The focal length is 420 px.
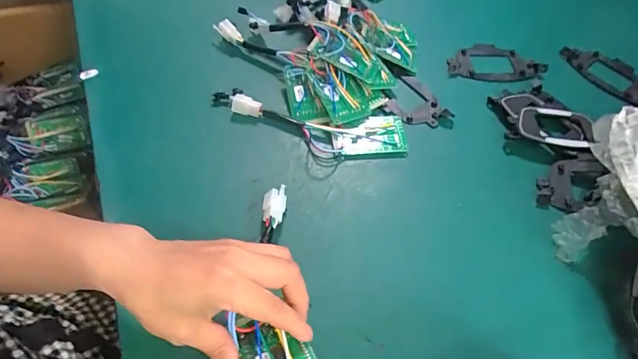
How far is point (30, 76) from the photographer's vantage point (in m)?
0.827

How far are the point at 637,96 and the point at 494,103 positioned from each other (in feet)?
0.641

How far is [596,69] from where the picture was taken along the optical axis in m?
0.555

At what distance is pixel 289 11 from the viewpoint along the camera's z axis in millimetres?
572

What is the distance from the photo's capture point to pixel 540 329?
1.168 ft

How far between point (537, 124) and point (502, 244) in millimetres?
168

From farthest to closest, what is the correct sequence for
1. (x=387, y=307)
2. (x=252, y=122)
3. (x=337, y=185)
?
(x=252, y=122), (x=337, y=185), (x=387, y=307)

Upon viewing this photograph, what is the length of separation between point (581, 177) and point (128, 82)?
53.8 cm

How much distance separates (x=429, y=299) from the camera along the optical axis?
14.41 inches

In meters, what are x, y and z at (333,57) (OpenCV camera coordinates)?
(0.016, -0.138, 0.471)

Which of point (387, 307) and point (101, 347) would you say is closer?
point (387, 307)

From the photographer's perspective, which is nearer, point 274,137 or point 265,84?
point 274,137

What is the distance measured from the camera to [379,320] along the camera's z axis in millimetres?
353

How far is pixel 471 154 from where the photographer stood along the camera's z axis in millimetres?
458

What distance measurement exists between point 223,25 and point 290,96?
5.67 inches

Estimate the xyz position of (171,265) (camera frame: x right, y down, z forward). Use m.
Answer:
(-0.093, 0.054, 0.261)

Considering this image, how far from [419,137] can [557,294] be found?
207 millimetres

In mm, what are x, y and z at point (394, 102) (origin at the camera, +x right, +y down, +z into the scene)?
(89, -90, 489)

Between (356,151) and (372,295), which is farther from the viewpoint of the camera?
(356,151)

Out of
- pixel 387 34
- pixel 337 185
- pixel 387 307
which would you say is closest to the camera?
pixel 387 307

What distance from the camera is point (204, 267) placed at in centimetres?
25.9

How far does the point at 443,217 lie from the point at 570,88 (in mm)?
306

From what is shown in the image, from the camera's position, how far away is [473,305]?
364 mm
